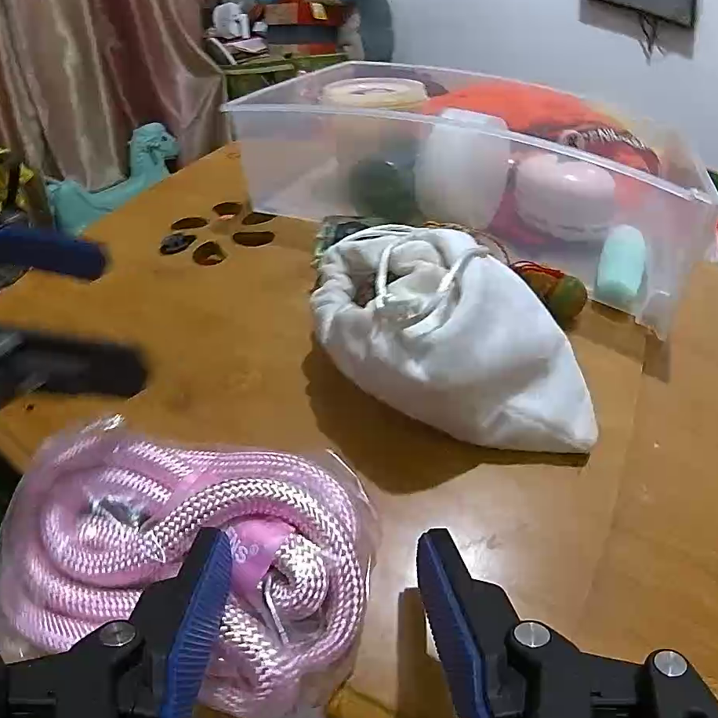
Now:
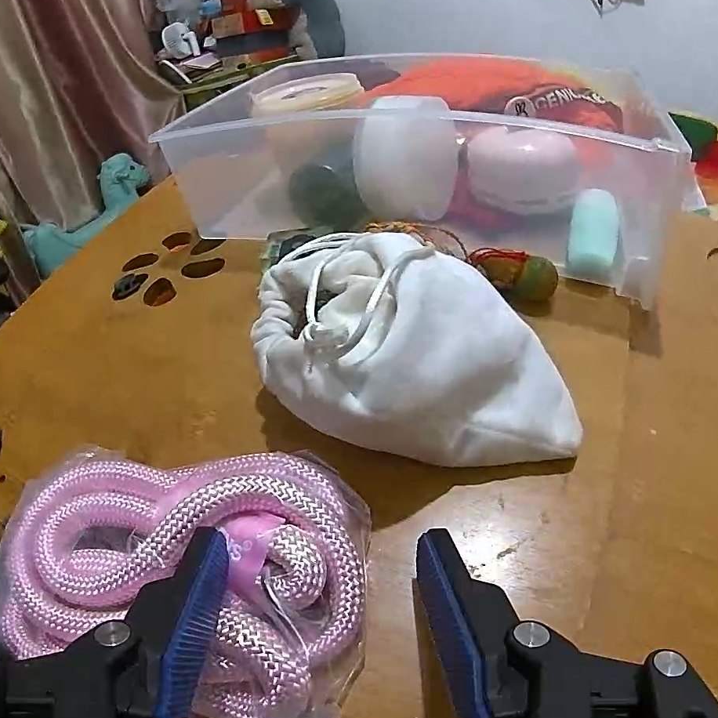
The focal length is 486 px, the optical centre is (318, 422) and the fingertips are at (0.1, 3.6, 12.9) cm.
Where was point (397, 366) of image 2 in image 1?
[456, 343]
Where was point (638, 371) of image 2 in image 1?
[649, 392]
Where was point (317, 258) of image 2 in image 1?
[384, 241]
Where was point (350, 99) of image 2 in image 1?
[417, 105]
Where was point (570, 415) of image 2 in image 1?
[589, 416]
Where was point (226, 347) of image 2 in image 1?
[274, 313]
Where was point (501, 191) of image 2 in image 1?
[544, 214]
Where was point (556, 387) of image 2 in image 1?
[580, 390]
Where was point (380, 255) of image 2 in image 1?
[444, 247]
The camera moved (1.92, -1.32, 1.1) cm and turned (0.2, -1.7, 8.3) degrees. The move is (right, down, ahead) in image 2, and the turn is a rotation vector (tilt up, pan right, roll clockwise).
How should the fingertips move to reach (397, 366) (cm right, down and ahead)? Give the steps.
Same point in image 1: (456, 343)
Lens distortion: small
With the camera's turn undone = (456, 343) rotated by (-0.2, 1.7, -8.3) degrees = (459, 324)
Disparity in x = 459 - 397 = 62 px
Pixels from centre = 459 - 318 = 141 px
Depth = (focal length × move right - pixels from centre × move ahead) / disparity = (486 × 1.92 - 141 × 1.1) / 62 = (933.12 - 155.1) / 62 = 778.02 / 62 = 12.5 cm
Right of the camera = (x - centre x) × depth / focal length = (397 - 318) × 12.5 / 486 = 2.0 cm
Down from the camera = (y - centre y) × depth / focal length = (366 - 422) × 12.5 / 486 = -1.4 cm
From the fingertips = (right, down, depth) - fingertips = (2.0, -1.4, 12.5) - (0.1, 3.6, 12.9) = (1.9, -5.0, -0.4) cm
Would closing now pinch that exact spot? no
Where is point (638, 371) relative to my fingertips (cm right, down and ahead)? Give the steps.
Same point in image 1: (649, 392)
Lens distortion: too large to triangulate
Depth by eye ≈ 15.8 cm
Right of the camera ≈ 12.4 cm
Down from the camera ≈ -2.0 cm
From the fingertips = (right, down, depth) - fingertips = (12.4, -2.0, 15.8) - (0.1, 3.6, 12.9) = (12.3, -5.6, 2.9) cm
Would closing now pinch that exact spot? no
